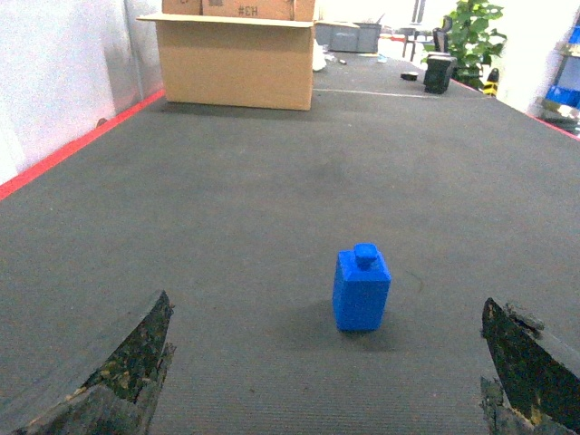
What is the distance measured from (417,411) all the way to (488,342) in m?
0.246

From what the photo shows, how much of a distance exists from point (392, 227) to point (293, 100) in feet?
2.337

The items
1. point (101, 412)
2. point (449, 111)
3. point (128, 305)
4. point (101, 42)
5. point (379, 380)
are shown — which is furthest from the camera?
point (449, 111)

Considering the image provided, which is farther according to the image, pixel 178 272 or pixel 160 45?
pixel 160 45

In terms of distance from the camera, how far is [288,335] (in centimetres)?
36.7

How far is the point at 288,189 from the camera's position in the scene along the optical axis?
657 mm

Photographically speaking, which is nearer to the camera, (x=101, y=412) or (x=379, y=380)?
(x=101, y=412)

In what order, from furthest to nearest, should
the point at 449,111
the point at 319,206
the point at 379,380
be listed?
the point at 449,111
the point at 319,206
the point at 379,380

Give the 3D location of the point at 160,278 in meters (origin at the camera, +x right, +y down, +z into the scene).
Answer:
(-0.163, 0.062, 0.433)

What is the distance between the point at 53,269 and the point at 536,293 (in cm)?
58.3

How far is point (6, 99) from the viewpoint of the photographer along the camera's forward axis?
0.647 m

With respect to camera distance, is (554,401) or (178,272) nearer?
(554,401)

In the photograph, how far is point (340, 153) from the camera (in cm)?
83.7

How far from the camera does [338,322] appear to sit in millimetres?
370

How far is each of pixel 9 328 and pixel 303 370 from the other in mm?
291

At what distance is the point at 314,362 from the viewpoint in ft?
1.122

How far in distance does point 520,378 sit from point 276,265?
0.388 m

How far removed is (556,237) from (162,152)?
29.49 inches

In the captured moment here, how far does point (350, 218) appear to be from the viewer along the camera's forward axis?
1.891ft

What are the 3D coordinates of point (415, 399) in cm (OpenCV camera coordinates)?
(10.1, 15.0, 31.6)

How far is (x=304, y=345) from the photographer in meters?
0.358

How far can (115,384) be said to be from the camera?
73mm

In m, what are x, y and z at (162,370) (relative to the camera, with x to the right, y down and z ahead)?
(-0.034, 0.036, 0.091)
